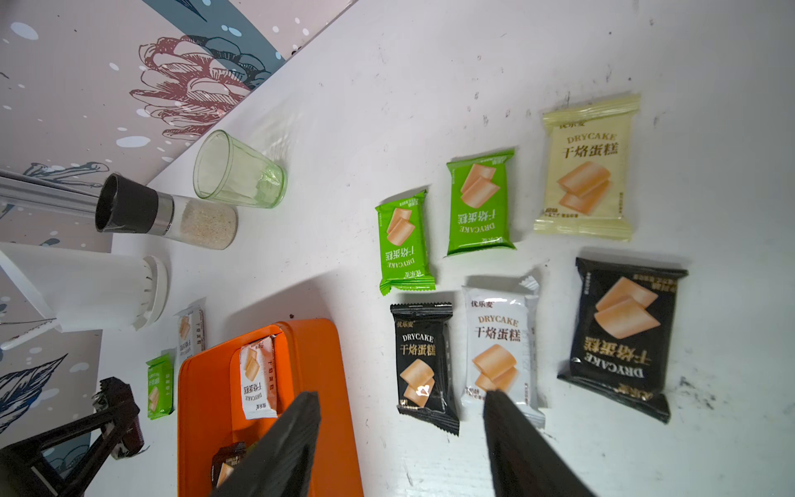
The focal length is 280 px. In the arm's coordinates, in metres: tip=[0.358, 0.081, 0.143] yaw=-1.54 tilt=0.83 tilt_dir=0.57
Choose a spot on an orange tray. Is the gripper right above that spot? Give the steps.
Orange tray: pixel (326, 365)
Spot straight below the gripper: (481, 358)
Offset right in the picture ≈ -0.139 m
Offset up in the picture ≈ -0.016 m
Picture right, in the arm's axes = (cos(yaw), sin(yaw)) = (cos(-1.54), sin(-1.54)) = (0.031, -1.000)
Picture up, in the arm's axes = (-sin(yaw), cos(yaw)) = (1.000, 0.031)
Move = offset right × picture right + offset up × picture up = -0.139 × (0.031, -1.000) + (-0.016) × (1.000, 0.031) = (-0.020, 0.139) m
New position = tip + move = (0.358, 0.081) + (-0.020, 0.139) = (0.338, 0.220) m
Distance to move = √((-0.020)² + 0.139²) = 0.140 m
Lined up (within 0.02 m)? 0.140 ≥ 0.02, so no
